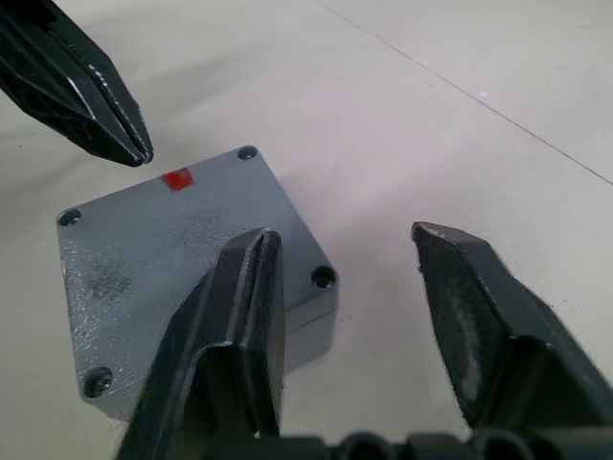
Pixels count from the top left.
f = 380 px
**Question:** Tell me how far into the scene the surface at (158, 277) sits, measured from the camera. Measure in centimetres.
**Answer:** 11.3 centimetres from the camera.

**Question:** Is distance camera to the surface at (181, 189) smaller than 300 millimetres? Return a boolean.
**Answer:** true

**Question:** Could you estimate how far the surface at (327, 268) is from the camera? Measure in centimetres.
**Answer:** Looks like 11.2 centimetres.

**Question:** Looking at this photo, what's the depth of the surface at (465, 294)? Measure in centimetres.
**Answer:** Somewhere near 7.0 centimetres.

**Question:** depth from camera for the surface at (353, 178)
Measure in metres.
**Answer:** 0.205 metres or so.

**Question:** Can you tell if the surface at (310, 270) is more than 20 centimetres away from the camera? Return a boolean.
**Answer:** false

